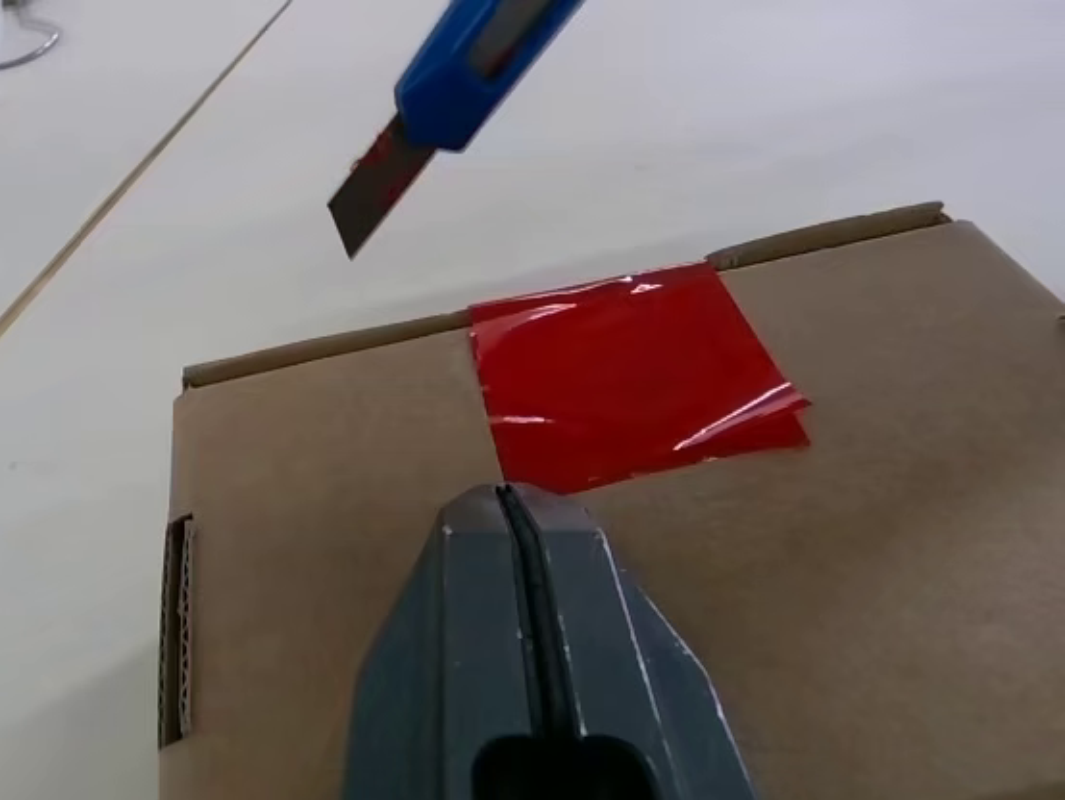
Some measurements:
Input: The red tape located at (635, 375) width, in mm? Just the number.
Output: 45
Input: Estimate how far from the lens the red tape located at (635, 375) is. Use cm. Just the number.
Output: 11.9
